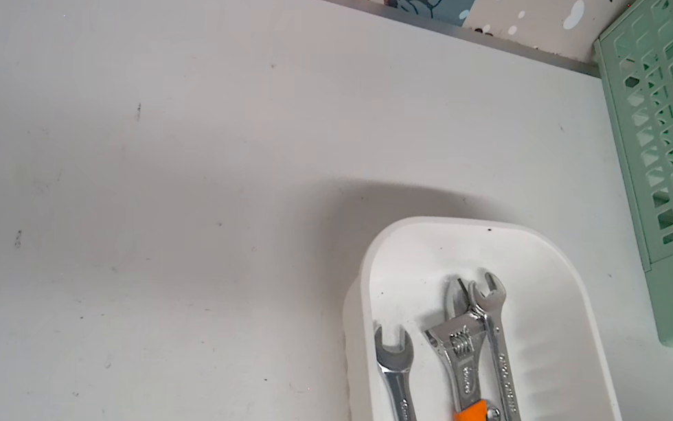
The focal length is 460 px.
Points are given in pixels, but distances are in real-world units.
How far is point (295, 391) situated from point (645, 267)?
350 millimetres

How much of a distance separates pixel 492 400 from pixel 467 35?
36.2 cm

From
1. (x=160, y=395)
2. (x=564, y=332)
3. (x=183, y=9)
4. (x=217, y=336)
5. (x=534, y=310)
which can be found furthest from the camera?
(x=183, y=9)

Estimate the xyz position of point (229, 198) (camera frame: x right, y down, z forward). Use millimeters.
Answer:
(-80, -6, 339)

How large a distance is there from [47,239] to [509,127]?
0.404 metres

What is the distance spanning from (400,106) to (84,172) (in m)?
0.266

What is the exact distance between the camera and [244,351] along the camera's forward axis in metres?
0.292

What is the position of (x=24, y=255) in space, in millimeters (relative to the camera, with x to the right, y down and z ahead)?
(-195, 27, 275)

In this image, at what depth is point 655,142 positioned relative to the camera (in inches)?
18.44

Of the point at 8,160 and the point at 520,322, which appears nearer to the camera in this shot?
the point at 8,160

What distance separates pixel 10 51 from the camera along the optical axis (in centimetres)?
33.6

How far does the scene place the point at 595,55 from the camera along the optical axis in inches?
22.91

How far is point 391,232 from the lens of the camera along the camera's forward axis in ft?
0.940

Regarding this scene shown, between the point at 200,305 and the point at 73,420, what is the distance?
9.6cm

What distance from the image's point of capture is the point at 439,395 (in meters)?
0.323

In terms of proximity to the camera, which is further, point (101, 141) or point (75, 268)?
point (101, 141)

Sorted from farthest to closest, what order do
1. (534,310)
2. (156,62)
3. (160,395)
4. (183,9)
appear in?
1. (183,9)
2. (156,62)
3. (534,310)
4. (160,395)

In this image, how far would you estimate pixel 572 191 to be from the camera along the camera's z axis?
45.8cm

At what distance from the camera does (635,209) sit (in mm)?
467

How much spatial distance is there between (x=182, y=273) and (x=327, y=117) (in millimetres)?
177

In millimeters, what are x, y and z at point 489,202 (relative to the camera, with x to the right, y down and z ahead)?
(132, -3, 419)

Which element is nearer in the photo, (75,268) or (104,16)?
(75,268)

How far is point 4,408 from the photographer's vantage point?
0.235 m
